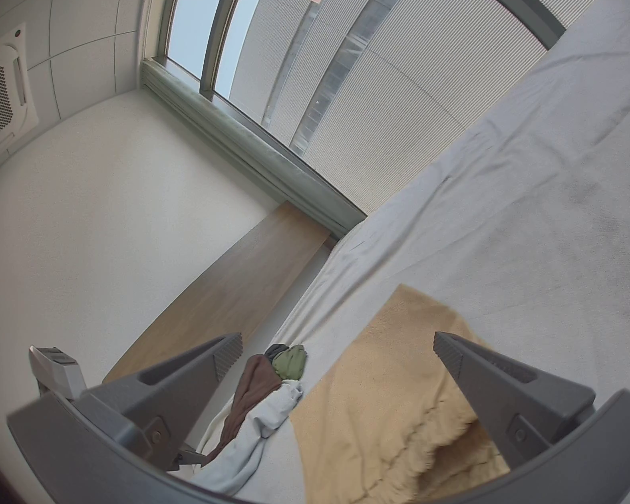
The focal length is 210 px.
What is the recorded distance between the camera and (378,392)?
0.176 meters

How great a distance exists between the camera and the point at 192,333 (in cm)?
86.7

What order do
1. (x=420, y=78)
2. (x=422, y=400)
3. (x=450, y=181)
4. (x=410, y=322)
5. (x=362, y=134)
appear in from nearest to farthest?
(x=422, y=400), (x=410, y=322), (x=450, y=181), (x=420, y=78), (x=362, y=134)

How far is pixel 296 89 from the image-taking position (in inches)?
40.26

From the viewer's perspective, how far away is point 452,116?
68.2cm

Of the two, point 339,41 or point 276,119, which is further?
point 276,119

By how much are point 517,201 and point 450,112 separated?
0.807 m

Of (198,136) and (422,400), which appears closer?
(422,400)

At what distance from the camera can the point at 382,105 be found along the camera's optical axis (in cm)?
84.1

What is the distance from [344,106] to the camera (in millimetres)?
952

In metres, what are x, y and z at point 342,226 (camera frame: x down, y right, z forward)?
(-0.164, 0.178, 1.329)

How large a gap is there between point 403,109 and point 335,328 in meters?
0.992

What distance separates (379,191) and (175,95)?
1.773 meters

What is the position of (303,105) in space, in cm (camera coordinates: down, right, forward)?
(-88.1, -8.8, 107.5)

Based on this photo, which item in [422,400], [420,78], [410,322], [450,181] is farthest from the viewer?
[420,78]

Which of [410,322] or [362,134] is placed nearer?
[410,322]

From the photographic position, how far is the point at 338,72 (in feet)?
2.753

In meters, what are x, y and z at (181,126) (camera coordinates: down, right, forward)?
(-1.031, -1.168, 1.423)

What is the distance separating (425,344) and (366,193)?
1159 mm

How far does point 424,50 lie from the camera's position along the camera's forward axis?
571 mm

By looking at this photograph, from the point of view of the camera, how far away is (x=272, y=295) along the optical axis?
1089 mm

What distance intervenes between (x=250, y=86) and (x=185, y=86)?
0.588 meters

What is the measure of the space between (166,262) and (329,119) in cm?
121.0
